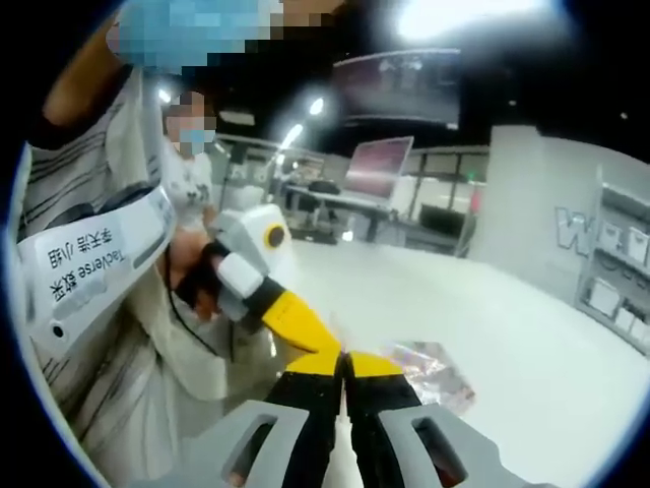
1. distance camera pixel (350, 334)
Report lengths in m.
0.208 m.
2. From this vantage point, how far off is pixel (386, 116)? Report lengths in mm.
Close to 627 mm.
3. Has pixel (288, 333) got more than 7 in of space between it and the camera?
no
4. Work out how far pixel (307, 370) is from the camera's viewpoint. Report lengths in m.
0.085 m or so.
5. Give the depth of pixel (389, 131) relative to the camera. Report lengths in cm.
Looks like 68.4 cm.
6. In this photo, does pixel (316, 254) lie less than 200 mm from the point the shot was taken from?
no
